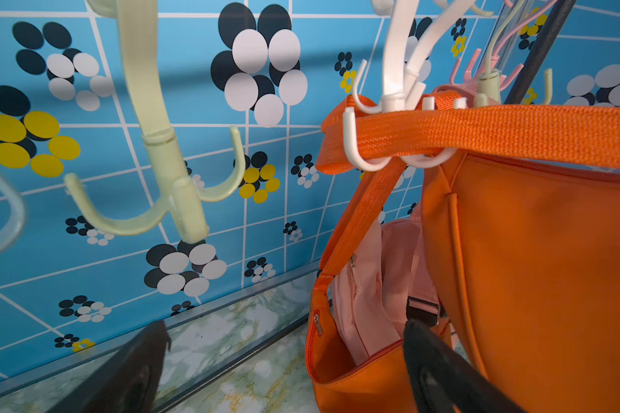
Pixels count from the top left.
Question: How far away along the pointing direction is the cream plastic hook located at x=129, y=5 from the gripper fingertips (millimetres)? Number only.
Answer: 38

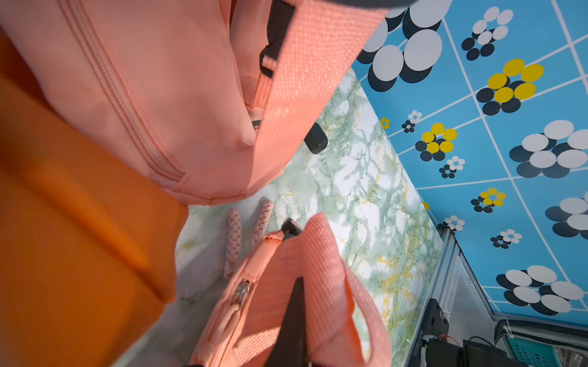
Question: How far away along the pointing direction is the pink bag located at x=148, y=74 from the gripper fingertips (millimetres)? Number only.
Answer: 86

